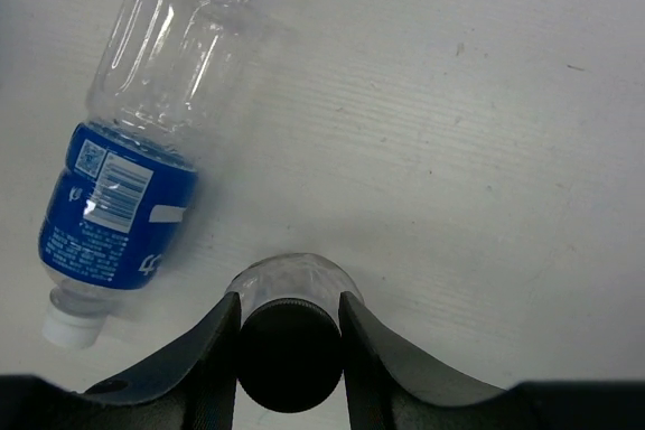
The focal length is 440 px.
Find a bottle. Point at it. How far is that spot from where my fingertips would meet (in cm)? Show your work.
Where the fingertips would meet: pixel (291, 295), depth ≈ 14.9 cm
Bottle: pixel (183, 34), depth ≈ 24.6 cm
Forward = object depth - fingertip depth = 24.6 - 14.9 = 9.7 cm
Right of the fingertips ≈ -6.2 cm
Down from the fingertips ≈ -13.5 cm
Total distance = √(forward² + right² + down²) = √(9.7² + (-6.2)² + (-13.5)²) = 17.7 cm
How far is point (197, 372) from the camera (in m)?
0.083
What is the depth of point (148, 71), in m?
0.250
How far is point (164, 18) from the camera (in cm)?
24.5
